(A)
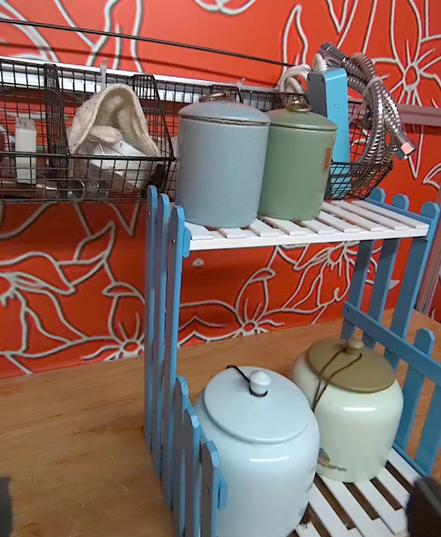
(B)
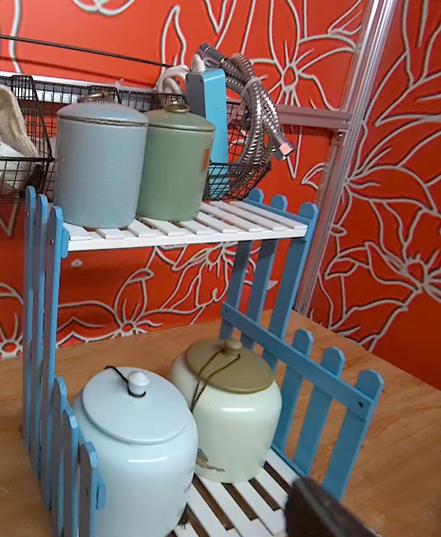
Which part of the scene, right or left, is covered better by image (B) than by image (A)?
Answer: right
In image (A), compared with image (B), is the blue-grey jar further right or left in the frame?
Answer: right
